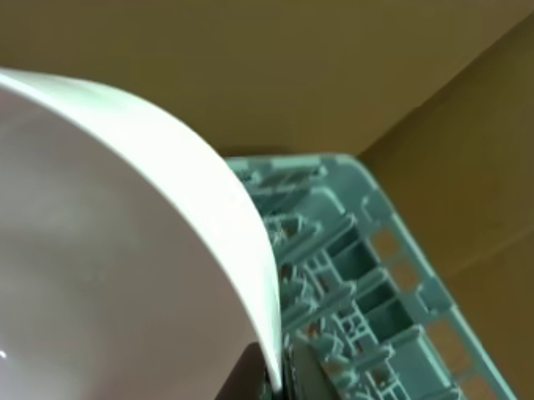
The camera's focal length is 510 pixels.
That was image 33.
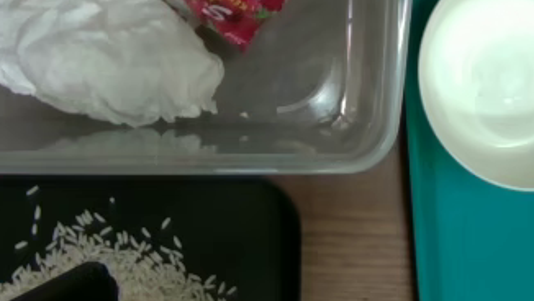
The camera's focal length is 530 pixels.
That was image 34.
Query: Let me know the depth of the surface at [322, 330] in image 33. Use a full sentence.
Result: From where the picture was taken, the surface at [322, 330] in image 33 is about 447 millimeters away.
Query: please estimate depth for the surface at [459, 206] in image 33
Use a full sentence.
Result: The camera sees the surface at [459, 206] in image 33 at a depth of 629 millimeters.
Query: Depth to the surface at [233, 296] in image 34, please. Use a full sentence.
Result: The camera sees the surface at [233, 296] in image 34 at a depth of 306 millimeters.
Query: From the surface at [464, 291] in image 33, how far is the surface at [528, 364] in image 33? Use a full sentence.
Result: Measured in 3D, the distance from the surface at [464, 291] in image 33 to the surface at [528, 364] in image 33 is 108 millimeters.
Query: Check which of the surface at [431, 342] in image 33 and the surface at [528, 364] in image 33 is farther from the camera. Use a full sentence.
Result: Checking the surface at [431, 342] in image 33 against the surface at [528, 364] in image 33, the farther from the camera turns out to be the surface at [528, 364] in image 33.
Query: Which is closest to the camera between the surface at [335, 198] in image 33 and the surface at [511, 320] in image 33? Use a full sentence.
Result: Looking at the surface at [335, 198] in image 33 and the surface at [511, 320] in image 33, the camera sits closer to the surface at [335, 198] in image 33.
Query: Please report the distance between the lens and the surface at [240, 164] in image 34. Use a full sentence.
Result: Measured from the camera, the surface at [240, 164] in image 34 is 204 millimeters away.
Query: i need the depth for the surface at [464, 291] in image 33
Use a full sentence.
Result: The distance from the camera to the surface at [464, 291] in image 33 is 637 millimeters.
